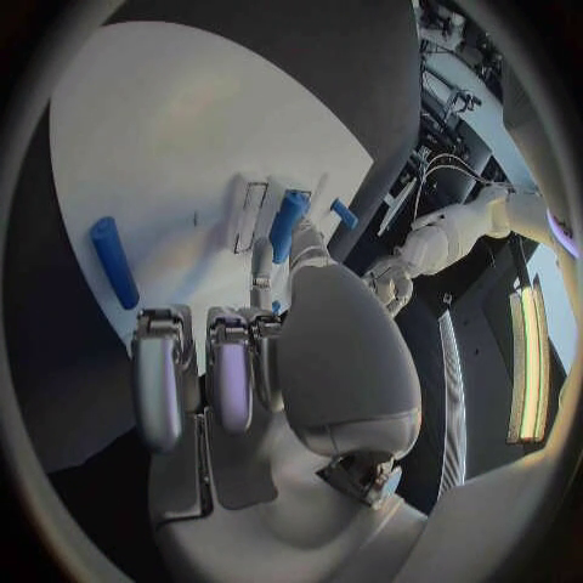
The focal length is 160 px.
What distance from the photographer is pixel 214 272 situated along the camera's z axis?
151mm

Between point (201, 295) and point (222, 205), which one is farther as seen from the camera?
point (201, 295)

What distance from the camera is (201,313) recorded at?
0.170 m

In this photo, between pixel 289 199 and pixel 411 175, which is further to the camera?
pixel 411 175

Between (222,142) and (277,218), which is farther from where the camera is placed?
(277,218)

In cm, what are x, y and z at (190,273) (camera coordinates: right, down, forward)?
(-8.5, -1.1, 12.7)

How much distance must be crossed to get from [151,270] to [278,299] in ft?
0.890

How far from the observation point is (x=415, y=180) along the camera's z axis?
106.3 cm

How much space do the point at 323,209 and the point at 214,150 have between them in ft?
0.614

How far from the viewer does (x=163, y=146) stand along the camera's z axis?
5.7 centimetres

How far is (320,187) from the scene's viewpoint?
0.631ft

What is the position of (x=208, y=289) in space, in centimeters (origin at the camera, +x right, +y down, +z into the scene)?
(-8.3, -0.1, 15.8)

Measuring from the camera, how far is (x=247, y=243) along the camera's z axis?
0.145 meters

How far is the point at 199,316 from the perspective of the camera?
0.171m

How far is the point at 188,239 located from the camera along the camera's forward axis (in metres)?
0.107

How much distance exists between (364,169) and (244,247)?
10.20 inches

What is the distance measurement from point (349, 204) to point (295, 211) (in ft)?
0.751

